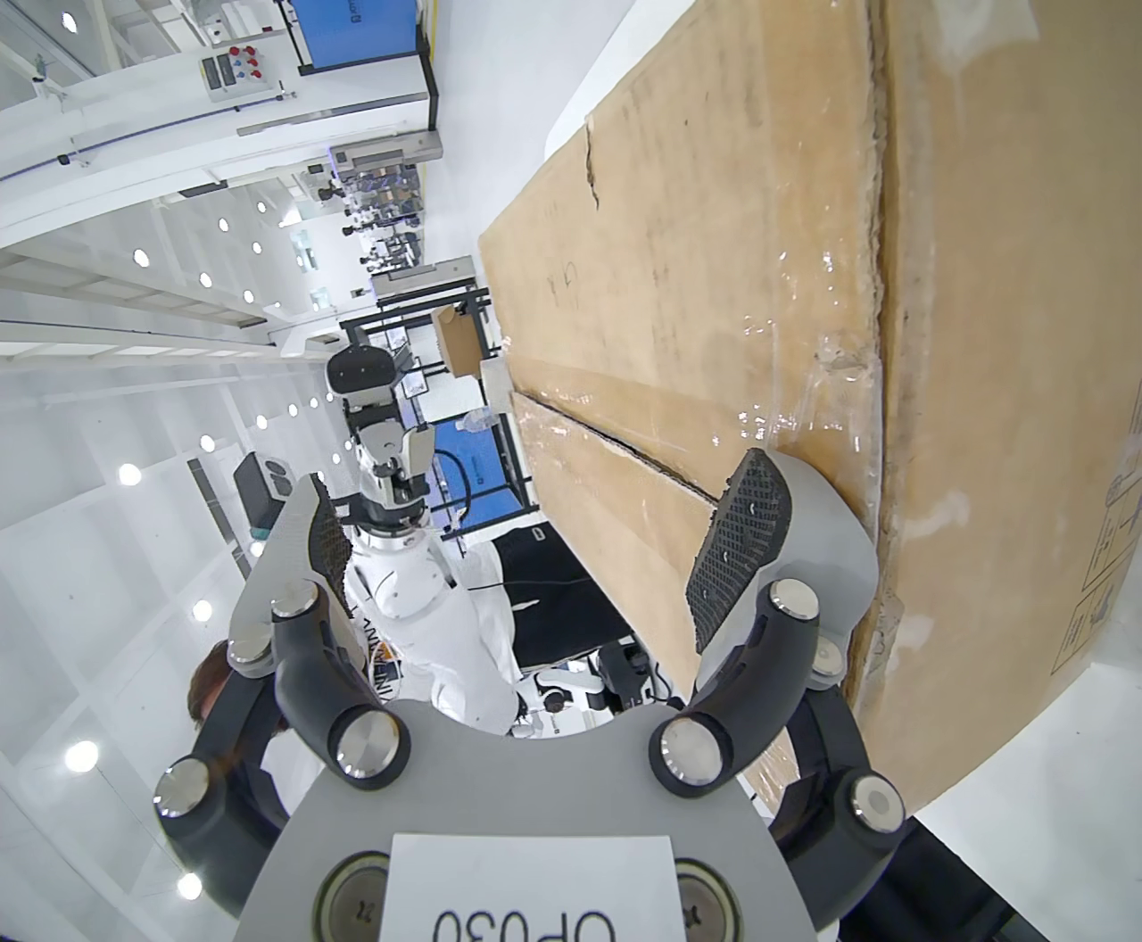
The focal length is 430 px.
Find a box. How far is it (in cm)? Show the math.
Position in the image: (458, 342)
Endpoints: (449, 305), (467, 375)
Size in the image = sqrt((467 - 449)**2 + (375 - 305)**2) = 72 px
True size ~ 22.4 cm
Depth = focal length * true size / size in the image = 430 * 22.4 / 72 = 133.8 cm
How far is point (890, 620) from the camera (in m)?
0.09
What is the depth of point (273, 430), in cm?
573.1
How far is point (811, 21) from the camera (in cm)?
6.1
